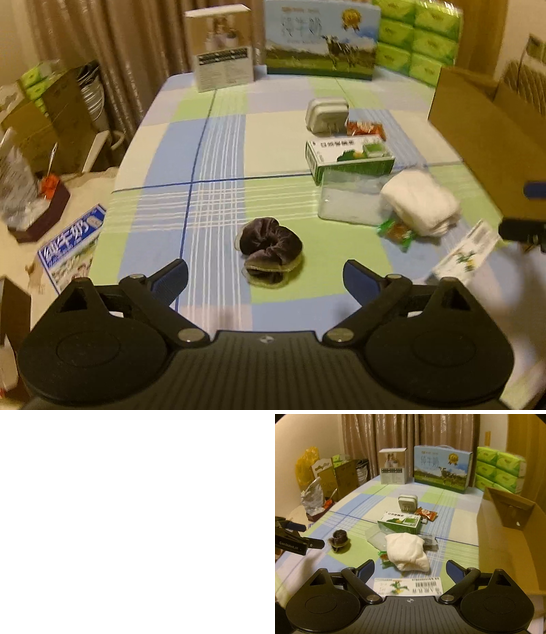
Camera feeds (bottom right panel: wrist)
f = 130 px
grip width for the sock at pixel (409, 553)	7.4 cm
